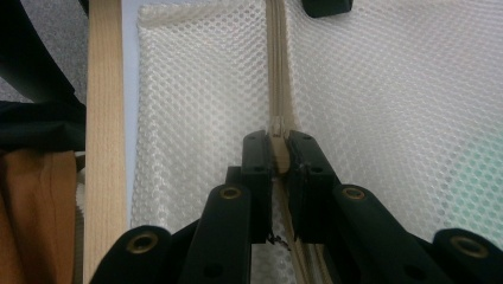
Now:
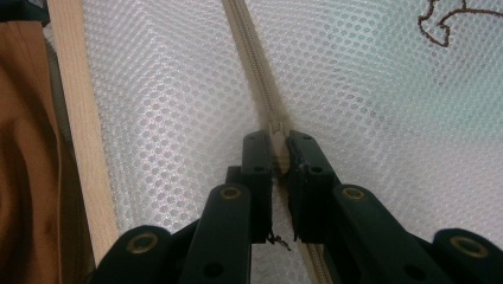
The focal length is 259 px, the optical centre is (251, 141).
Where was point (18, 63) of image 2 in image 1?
[40, 236]
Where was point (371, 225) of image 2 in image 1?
on the gripper
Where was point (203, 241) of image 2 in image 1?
on the gripper
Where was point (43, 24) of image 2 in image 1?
[78, 168]
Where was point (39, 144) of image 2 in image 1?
out of view
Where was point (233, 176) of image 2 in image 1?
on the gripper
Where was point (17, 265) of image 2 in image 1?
out of view
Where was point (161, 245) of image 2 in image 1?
on the gripper
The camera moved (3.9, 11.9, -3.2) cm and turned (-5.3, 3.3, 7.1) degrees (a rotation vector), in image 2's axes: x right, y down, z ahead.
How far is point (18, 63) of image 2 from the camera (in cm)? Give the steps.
Same point in image 1: (40, 236)
Lens distortion: small
With the camera's turn undone = (40, 236) rotated by (5.3, -3.3, -7.1) degrees = (34, 240)
Shift in y = 240 - 63 = 177 px
Pixels from centre = 240 - 141 = 99 px
Depth = (focal length × move down - pixels from centre × move ahead) / shift = (259 × 11.9 - 99 × (-3.2)) / 177 = (3082.1 - (-316.8)) / 177 = 3398.9 / 177 = 19.2 cm
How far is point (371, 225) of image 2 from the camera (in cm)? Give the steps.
Same point in image 1: it moves with the camera, so can't triangulate
Depth by eye ≈ 5.8 cm
